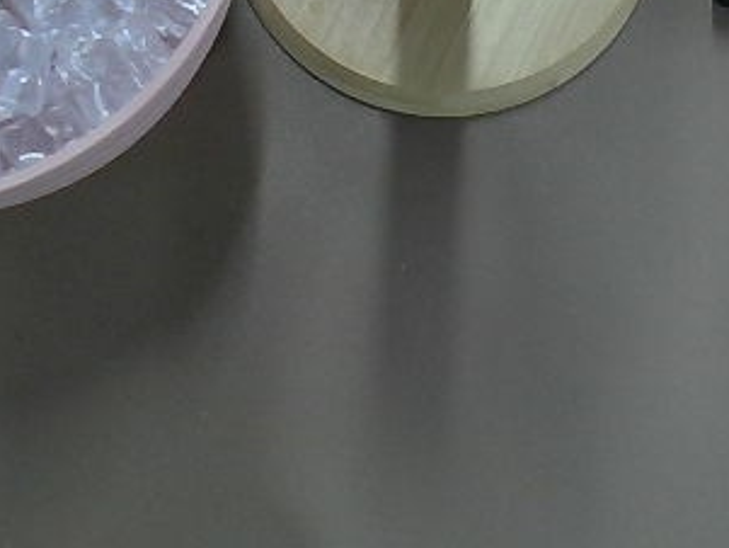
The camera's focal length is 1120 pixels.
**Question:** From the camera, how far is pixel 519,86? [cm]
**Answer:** About 39.3cm

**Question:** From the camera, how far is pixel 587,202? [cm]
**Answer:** About 39.4cm

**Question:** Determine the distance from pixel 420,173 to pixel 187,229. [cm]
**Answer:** About 8.3cm

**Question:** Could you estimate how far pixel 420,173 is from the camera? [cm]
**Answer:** About 39.5cm

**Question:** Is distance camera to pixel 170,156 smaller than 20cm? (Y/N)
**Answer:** N

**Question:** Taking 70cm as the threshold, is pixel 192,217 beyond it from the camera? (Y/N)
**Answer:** N

